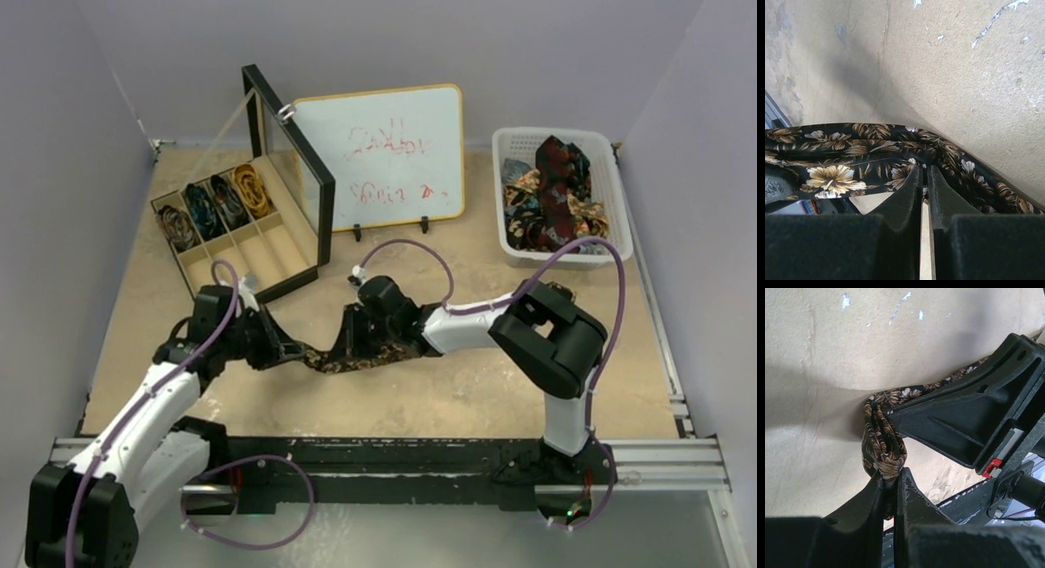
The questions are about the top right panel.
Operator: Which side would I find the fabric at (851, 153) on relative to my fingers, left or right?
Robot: Left.
